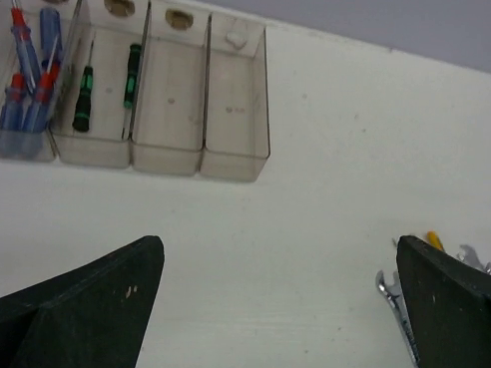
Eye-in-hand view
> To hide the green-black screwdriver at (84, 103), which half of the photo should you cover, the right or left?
left
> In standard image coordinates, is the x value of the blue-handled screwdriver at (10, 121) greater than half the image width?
no
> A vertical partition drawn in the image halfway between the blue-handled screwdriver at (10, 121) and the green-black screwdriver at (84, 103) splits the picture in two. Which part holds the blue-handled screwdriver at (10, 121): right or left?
left
